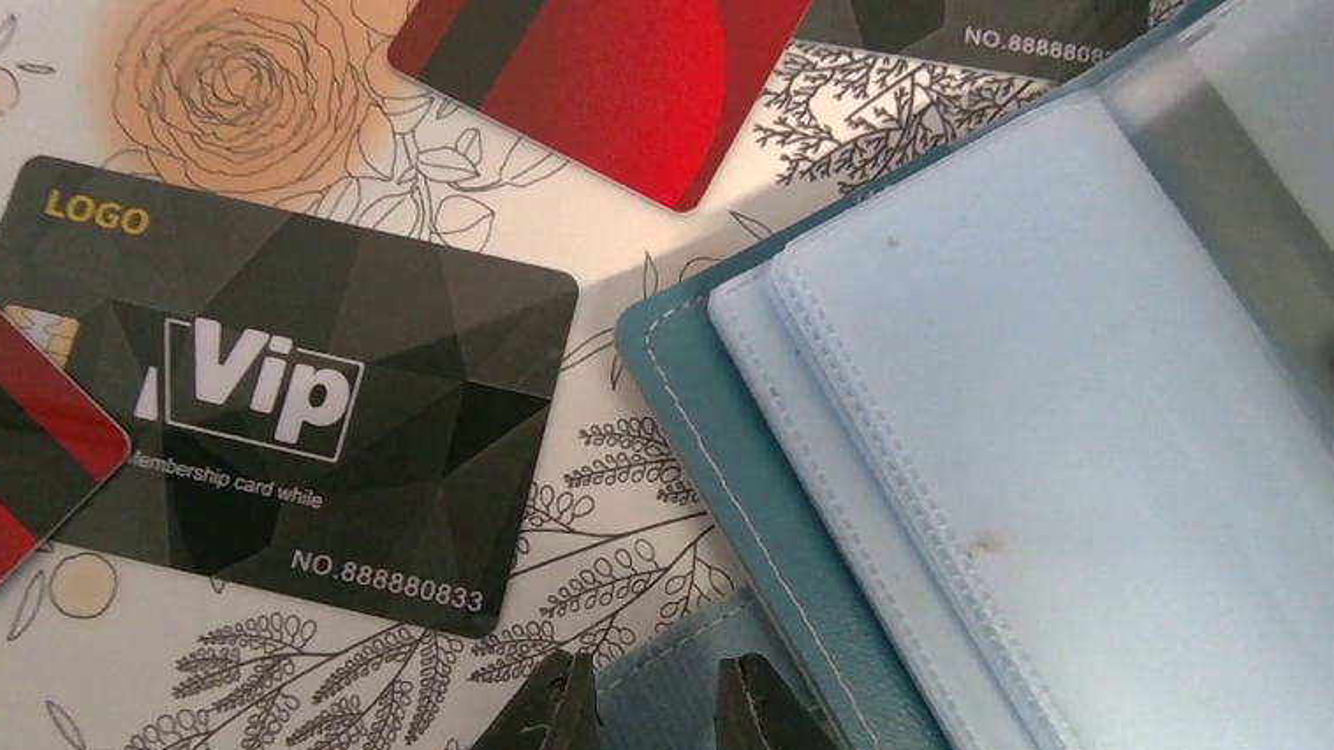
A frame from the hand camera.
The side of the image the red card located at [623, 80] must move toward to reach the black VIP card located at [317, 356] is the left.
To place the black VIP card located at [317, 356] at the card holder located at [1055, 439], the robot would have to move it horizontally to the right in the image.
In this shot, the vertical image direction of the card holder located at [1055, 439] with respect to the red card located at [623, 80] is down.
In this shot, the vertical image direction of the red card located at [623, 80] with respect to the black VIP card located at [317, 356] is up.
